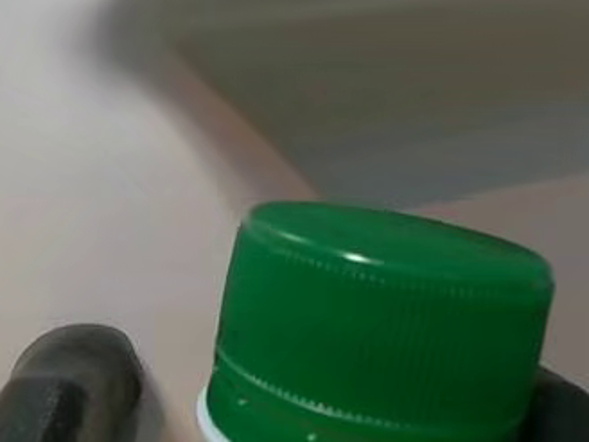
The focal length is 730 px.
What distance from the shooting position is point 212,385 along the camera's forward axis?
0.070 m

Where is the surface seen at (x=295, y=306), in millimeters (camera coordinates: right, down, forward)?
(0, 7, 63)

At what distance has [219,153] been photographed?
0.109 metres

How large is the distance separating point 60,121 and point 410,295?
0.062 meters

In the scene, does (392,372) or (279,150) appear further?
(279,150)

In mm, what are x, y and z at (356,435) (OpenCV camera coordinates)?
(5, 19, 63)

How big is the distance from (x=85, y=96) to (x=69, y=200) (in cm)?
1.5

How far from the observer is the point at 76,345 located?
81 mm

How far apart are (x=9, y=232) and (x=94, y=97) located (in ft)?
0.074

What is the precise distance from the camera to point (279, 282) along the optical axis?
0.063 meters

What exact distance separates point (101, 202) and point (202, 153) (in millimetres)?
16

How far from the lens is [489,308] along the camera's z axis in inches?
2.51

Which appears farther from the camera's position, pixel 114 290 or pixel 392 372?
pixel 114 290

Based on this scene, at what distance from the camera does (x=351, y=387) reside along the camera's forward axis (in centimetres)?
6.2

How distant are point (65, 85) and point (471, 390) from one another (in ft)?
0.229

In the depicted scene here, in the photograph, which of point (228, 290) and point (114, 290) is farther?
point (114, 290)

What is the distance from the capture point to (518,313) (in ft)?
0.219

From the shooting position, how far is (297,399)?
0.063m

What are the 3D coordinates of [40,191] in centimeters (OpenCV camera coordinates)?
(-3.6, -0.4, 10.1)

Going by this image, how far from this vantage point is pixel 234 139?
0.110 meters
